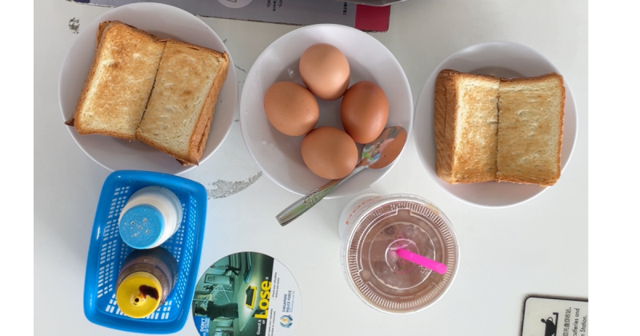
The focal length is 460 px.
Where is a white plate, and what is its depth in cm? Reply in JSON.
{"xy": [286, 68], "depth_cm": 45.8}
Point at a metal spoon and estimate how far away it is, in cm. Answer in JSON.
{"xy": [368, 160], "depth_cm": 44.1}
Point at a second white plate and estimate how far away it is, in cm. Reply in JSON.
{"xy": [498, 67], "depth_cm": 47.1}
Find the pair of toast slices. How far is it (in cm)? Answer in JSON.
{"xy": [151, 91], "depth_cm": 44.3}
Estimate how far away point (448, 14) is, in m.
0.49
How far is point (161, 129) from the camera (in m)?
0.44
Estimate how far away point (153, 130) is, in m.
0.44
